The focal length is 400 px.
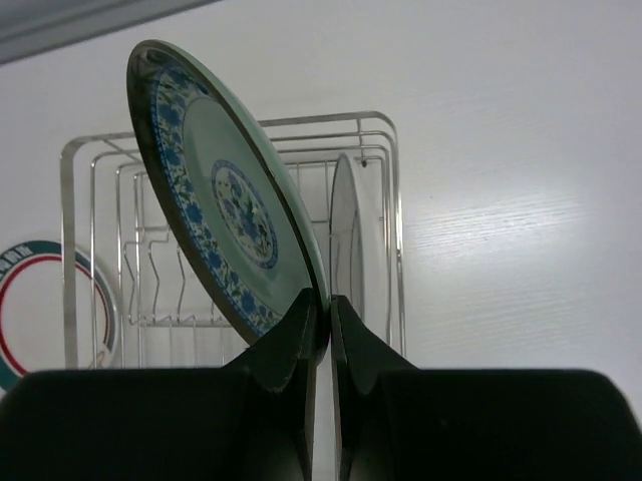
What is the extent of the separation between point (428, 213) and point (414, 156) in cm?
6.2

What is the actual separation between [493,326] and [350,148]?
23.7cm

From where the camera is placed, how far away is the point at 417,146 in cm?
41.4

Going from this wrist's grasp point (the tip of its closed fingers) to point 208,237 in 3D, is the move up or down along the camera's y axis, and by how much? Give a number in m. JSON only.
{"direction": "up", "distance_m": 0.026}

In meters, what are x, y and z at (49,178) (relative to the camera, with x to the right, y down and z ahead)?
(-0.344, -0.082, 0.482)

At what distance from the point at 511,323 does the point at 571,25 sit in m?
0.306

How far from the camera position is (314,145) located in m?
0.431

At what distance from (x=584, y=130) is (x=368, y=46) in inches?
9.33

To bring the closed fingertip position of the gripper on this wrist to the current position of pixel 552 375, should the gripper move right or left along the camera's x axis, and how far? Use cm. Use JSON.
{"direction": "right", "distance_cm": 2.2}

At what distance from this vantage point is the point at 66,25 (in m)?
0.481

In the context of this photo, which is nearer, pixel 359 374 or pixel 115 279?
pixel 359 374

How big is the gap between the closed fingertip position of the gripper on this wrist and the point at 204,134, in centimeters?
9.7

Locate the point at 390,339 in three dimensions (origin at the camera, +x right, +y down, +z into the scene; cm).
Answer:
(6.6, 9.9, 41.6)

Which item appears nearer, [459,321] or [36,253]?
[459,321]

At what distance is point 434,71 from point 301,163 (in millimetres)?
171

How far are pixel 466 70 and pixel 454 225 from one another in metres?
0.162

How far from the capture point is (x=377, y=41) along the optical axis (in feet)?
1.383

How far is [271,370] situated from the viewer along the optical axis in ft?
0.254

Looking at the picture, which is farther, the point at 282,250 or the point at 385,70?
the point at 385,70

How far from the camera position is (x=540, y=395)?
1.27 inches

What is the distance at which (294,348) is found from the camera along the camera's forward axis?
92mm

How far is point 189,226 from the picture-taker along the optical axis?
0.217 meters

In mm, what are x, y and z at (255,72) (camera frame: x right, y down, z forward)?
(-82, -195, 442)

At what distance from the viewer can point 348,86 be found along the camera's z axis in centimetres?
42.5

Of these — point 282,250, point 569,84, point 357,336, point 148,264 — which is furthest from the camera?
point 148,264

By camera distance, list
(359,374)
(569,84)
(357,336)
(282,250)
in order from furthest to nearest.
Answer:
(569,84), (282,250), (357,336), (359,374)

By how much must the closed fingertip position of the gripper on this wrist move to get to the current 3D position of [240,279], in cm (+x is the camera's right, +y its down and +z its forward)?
(-4.6, -0.3, 6.9)
